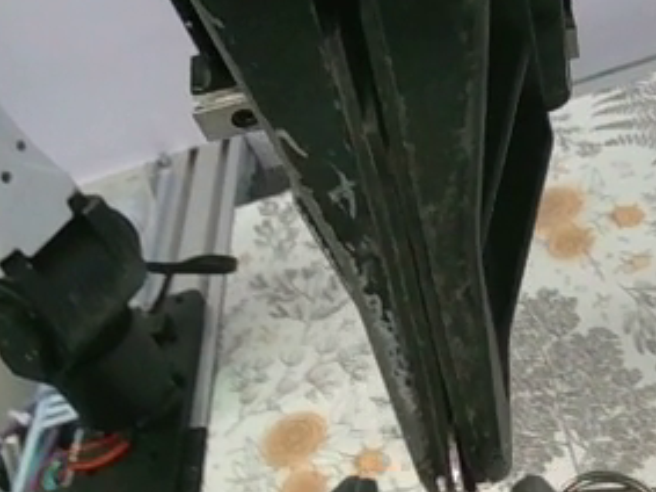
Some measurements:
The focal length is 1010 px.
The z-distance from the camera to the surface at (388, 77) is 0.15 m.
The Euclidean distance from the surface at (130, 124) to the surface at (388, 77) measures 0.75 m.
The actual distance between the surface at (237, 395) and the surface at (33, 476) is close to 0.13 m.
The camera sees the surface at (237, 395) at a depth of 0.61 m.
